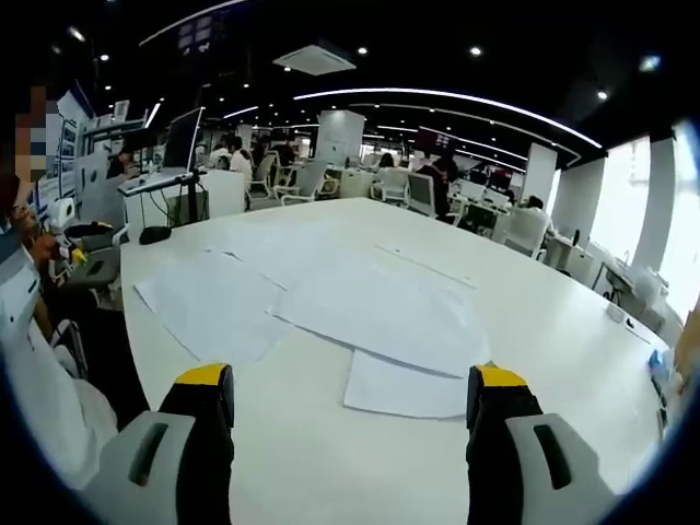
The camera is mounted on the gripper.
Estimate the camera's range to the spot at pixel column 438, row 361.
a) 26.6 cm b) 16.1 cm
a
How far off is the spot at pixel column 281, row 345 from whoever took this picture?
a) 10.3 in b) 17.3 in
a
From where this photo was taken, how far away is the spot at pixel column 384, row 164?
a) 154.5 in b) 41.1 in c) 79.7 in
a
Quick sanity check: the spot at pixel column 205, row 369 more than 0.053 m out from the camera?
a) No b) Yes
b
